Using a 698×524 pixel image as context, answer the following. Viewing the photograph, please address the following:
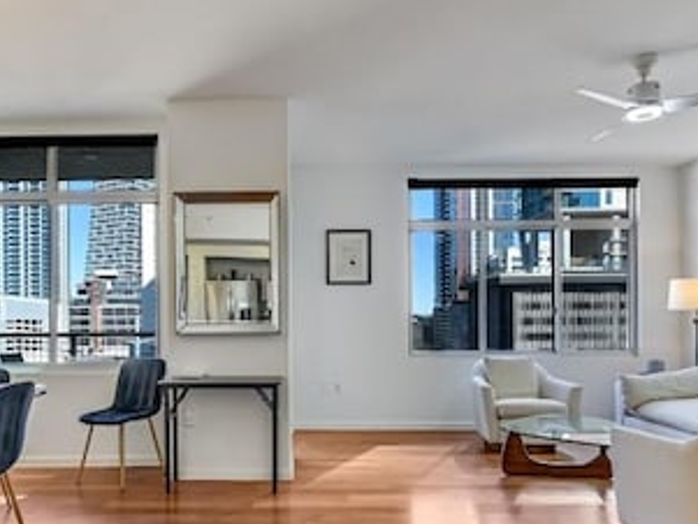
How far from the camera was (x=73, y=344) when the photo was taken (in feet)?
17.3

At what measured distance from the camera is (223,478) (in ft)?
14.9

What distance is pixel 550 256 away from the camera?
722 cm

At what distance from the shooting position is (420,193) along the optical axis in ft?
23.4

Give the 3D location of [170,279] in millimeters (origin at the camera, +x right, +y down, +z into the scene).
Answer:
(-1277, 130, 4722)

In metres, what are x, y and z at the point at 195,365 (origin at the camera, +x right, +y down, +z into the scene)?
(-1.09, 0.74, 4.68)

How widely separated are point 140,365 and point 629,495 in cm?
320

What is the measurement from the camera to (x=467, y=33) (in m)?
3.86

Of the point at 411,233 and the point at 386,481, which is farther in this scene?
the point at 411,233

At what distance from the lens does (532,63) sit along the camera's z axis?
14.3 ft

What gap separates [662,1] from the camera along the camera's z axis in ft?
11.7

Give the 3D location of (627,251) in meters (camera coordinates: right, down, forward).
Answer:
(2.80, -0.07, 7.25)

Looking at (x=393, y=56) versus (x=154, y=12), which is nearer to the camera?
(x=154, y=12)

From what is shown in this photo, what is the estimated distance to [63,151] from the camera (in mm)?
5377

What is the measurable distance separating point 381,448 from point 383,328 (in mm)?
1464

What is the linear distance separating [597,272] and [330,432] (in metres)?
3.18

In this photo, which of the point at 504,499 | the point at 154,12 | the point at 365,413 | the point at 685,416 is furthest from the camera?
the point at 365,413

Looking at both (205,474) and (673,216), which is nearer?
(205,474)

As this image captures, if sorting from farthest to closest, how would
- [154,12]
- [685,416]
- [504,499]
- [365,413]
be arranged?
[365,413] → [685,416] → [504,499] → [154,12]

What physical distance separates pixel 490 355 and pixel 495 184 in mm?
1736

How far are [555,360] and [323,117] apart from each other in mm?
3533

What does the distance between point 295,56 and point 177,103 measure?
3.70ft

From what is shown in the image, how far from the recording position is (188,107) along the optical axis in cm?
477
